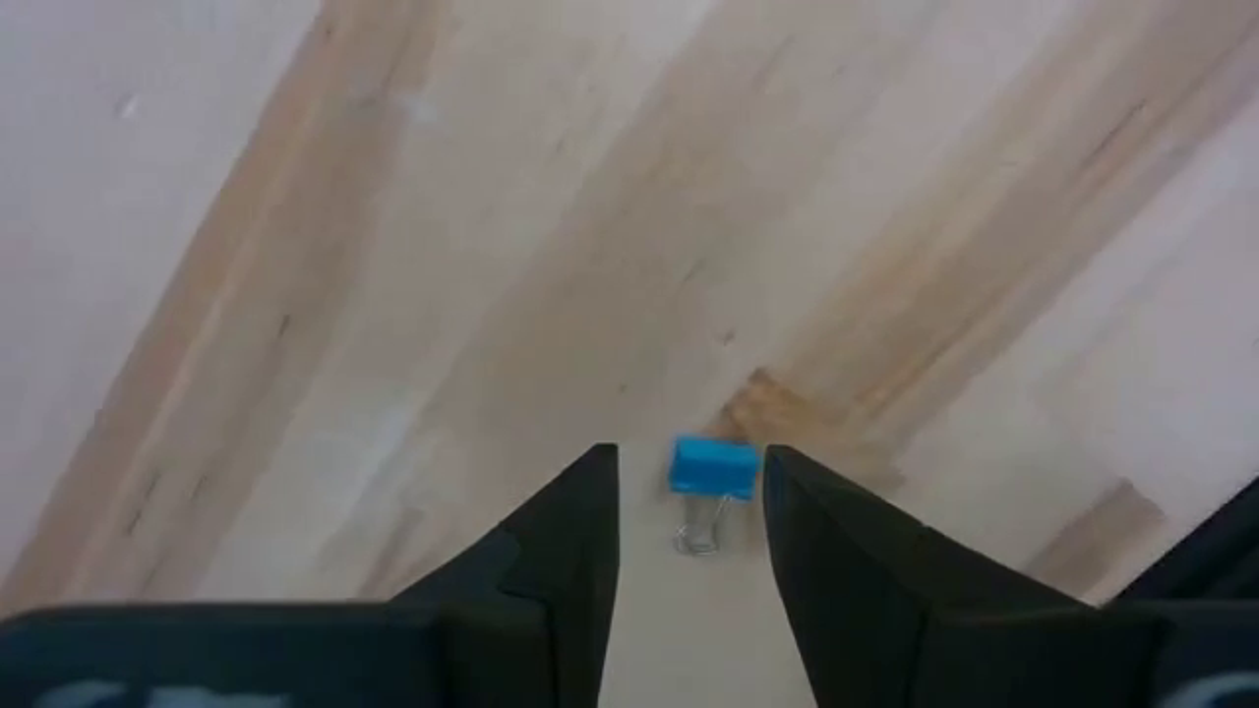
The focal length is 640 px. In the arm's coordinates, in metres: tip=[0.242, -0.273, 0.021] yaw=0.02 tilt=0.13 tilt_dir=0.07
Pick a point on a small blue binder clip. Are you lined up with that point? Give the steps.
Small blue binder clip: pixel (713, 469)
Where the gripper would land: (675, 427)
Error right in the picture ≈ 0.007 m
Error up in the picture ≈ -0.006 m
Picture right, in the arm's axes = (cos(yaw), sin(yaw)) = (cos(0.02), sin(0.02)) = (1.000, 0.020)
Picture up, in the arm's axes = (-sin(yaw), cos(yaw)) = (-0.020, 1.000)
Move = error right × picture right + error up × picture up = 0.007 × (1.000, 0.020) + (-0.006) × (-0.020, 1.000) = (0.007, -0.006) m
New position = tip + move = (0.242, -0.273) + (0.007, -0.006) = (0.249, -0.279) m
Distance to move = √(0.007² + (-0.006)²) = 0.009 m
Lined up (within 0.02 m)? 0.009 < 0.02, so yes
